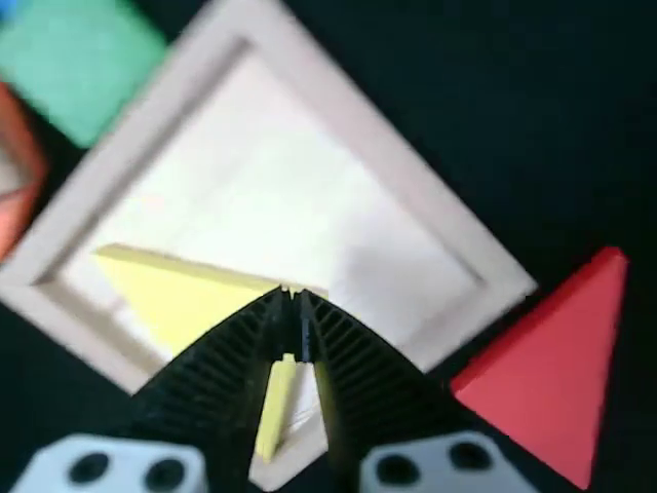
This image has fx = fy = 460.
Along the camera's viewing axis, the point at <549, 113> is 5 in out.
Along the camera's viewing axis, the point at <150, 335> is 6 in out.
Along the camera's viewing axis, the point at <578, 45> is 5 in out.
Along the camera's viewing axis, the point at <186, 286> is 6 in out.
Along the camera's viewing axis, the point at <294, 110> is 5 in out.
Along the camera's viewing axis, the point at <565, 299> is 6 in out.
